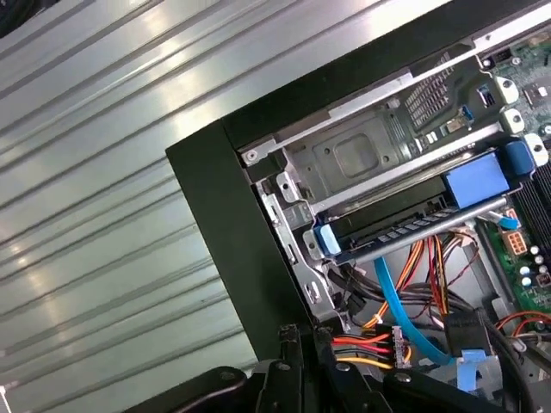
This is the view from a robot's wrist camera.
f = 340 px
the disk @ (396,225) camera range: 7.4 inches
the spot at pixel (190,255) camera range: 14.4 inches
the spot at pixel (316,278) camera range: 7.1 inches
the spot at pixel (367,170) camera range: 13.0 inches
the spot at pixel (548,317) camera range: 11.1 inches
